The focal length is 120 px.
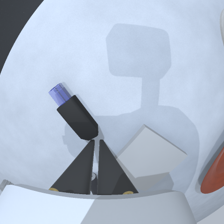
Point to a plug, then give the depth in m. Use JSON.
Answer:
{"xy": [74, 113], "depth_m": 0.093}

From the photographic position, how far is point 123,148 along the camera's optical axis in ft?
0.394

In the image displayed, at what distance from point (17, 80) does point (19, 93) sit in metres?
0.014

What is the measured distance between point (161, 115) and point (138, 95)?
3.0 cm

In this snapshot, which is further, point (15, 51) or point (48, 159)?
point (48, 159)

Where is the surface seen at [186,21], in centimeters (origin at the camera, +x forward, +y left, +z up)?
(7.7, -7.0, 8.1)

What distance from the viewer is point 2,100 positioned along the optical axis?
0.318 feet

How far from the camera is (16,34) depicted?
0.562m

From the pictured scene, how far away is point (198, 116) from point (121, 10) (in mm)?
126

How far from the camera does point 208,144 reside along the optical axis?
0.132 meters

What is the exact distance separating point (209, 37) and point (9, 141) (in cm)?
26.2

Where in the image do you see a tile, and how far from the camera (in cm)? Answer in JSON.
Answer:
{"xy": [149, 157], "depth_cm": 12.3}

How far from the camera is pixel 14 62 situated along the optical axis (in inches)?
3.30

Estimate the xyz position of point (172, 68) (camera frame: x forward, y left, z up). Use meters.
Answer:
(0.095, -0.053, 0.037)

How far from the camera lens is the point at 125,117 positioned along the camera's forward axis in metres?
0.110

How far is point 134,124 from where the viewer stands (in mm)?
113

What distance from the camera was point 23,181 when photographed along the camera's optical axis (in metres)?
0.151
